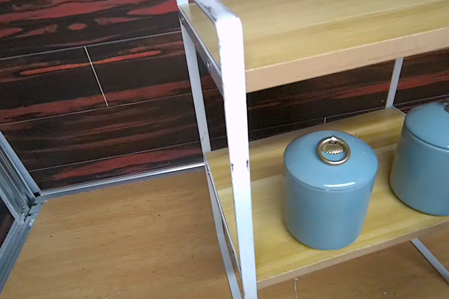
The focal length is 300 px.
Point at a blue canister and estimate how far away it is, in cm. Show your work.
Location: (330, 162)
Endpoints: (310, 246), (337, 131)
Size in pixels = sqrt((337 - 310)^2 + (246 - 131)^2) = 118 px
Physical size ≈ 9.7 cm
Distance = focal length * physical size / size in pixels = 300 * 9.7 / 118 = 24.7 cm
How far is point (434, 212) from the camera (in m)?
0.284
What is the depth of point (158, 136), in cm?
62.7
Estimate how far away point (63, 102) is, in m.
0.554
